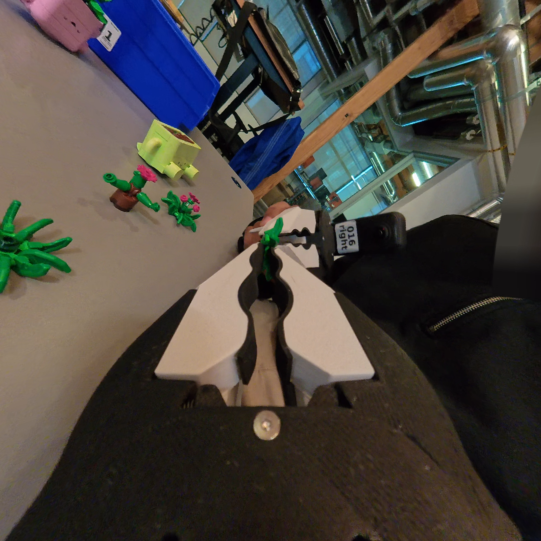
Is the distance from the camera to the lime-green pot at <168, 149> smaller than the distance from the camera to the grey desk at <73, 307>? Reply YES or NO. NO
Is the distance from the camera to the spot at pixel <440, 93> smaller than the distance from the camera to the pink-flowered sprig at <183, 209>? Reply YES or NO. NO
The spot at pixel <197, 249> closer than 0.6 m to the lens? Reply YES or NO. YES
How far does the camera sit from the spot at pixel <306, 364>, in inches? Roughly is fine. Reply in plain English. Looking through the camera, the spot at pixel <306, 364> is about 3 in away.
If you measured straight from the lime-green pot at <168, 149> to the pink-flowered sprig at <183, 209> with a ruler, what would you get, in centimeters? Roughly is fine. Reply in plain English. The 3D distance between the lime-green pot at <168, 149> and the pink-flowered sprig at <183, 209> comes to 7 cm.
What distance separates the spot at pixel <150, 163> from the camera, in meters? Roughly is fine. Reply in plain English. The range from the camera to the spot at pixel <150, 163> is 0.25 m.
